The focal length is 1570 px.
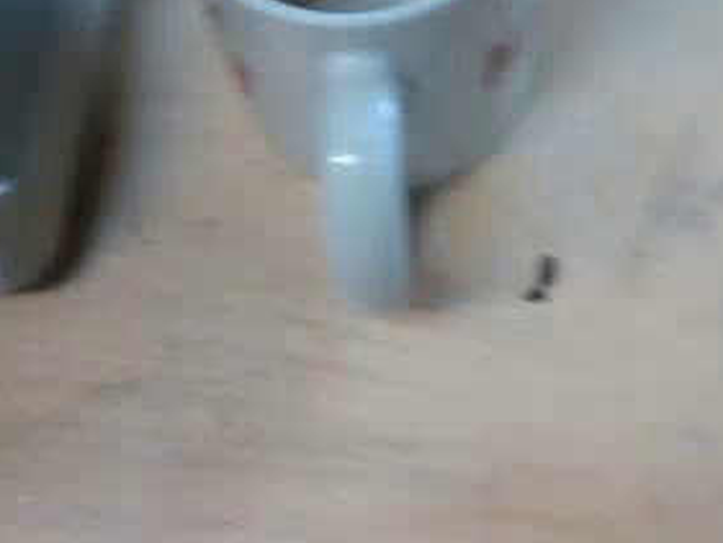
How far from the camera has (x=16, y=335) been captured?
0.402 meters

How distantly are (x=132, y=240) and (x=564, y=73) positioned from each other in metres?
0.123

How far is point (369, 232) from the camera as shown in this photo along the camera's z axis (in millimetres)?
337

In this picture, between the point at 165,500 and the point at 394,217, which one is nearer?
the point at 394,217

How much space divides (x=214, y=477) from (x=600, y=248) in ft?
0.368

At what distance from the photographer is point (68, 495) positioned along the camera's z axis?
387mm

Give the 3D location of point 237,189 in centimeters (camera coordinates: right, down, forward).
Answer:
(-3.2, -2.2, 41.2)

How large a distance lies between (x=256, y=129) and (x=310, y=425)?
8.1cm

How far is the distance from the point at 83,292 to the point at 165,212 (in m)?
0.029

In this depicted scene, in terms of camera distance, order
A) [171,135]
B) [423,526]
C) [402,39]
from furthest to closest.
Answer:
1. [171,135]
2. [423,526]
3. [402,39]

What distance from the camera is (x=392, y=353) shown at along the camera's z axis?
39.4 cm

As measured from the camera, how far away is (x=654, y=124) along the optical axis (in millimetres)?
410

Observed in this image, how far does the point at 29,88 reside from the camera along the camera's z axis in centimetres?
36.8

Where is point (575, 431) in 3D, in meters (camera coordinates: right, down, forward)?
(0.052, 0.039, 0.385)

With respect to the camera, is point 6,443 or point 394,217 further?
point 6,443

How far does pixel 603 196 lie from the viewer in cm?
40.4

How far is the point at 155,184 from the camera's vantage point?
1.356 ft

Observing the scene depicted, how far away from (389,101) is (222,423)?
0.342 ft

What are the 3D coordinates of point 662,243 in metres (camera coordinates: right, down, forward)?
(0.076, -0.007, 0.399)

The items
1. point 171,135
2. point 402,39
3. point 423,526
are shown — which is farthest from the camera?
point 171,135

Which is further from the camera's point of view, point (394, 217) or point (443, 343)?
point (443, 343)

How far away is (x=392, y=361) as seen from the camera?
0.393 m
